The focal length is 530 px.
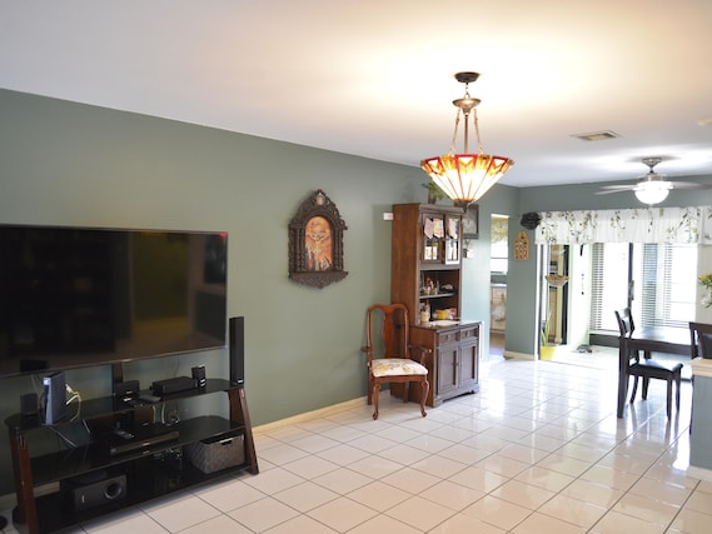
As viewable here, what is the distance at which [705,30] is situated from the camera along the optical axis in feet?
6.86

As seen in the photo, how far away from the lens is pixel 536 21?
2.05 metres

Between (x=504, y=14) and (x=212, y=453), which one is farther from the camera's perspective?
(x=212, y=453)

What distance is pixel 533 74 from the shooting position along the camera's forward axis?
2660mm

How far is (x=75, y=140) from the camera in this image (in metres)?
3.33

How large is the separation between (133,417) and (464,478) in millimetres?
2229

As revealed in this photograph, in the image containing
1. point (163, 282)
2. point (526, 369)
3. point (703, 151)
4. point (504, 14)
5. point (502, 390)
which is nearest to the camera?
point (504, 14)

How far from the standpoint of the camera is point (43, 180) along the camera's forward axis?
3.21 m

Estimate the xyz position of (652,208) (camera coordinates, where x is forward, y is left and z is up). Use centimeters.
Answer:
(623, -354, 70)

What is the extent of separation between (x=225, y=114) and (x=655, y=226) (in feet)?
17.1

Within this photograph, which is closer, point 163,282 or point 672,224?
point 163,282

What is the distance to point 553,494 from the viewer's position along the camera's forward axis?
10.8 feet

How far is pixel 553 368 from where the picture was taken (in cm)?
687

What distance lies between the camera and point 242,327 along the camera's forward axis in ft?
12.3

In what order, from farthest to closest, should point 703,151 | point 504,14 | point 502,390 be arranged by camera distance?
point 502,390 → point 703,151 → point 504,14

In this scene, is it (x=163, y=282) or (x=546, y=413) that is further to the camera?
(x=546, y=413)

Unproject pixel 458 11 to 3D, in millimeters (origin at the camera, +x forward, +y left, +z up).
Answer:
(1978, -386, 959)

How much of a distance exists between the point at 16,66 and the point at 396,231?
352 centimetres

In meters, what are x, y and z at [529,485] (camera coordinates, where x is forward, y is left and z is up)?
(3.43, -1.14, -1.43)

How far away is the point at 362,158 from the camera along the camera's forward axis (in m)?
5.16

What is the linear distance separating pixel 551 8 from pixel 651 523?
2.79 metres

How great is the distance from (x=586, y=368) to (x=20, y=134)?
656cm

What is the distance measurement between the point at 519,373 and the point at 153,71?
5493mm
